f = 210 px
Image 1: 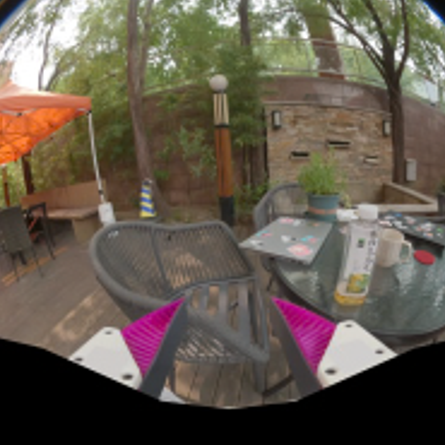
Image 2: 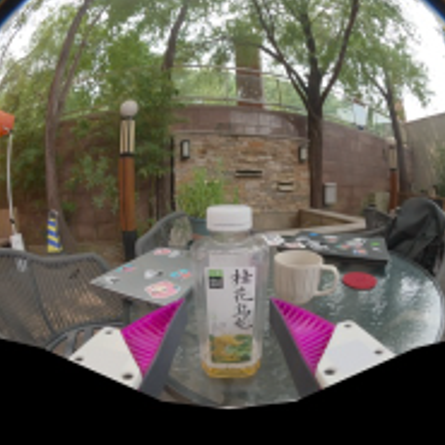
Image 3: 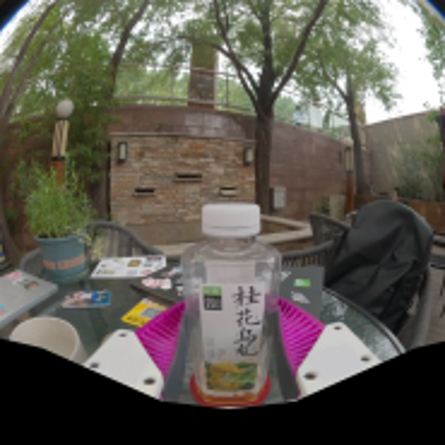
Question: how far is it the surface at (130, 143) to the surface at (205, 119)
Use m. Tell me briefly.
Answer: Approximately 1.35 m.

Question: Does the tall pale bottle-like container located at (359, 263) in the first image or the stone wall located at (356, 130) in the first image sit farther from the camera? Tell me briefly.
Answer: The stone wall is farther.

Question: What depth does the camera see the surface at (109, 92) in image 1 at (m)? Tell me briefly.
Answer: Roughly 2.36 m.

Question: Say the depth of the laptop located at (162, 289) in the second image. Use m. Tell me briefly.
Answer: About 0.47 m.

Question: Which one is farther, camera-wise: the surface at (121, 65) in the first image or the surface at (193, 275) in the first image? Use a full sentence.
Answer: The surface at (121, 65) in the first image sits farther back.

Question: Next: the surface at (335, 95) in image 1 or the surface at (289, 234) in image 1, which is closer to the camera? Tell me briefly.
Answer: That's the surface at (289, 234) in image 1.

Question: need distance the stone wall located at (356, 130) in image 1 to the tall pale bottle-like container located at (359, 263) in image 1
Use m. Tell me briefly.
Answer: It's about 3.69 m.

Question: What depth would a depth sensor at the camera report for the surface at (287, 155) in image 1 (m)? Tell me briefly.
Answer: I'd estimate 3.32 m.

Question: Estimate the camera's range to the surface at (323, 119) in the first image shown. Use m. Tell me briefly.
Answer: It's about 2.98 m away.

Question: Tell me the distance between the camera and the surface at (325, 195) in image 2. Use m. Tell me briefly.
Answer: Close to 3.72 m.

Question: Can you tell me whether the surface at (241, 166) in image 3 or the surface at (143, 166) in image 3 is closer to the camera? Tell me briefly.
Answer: The surface at (143, 166) in image 3 is nearer the lens.

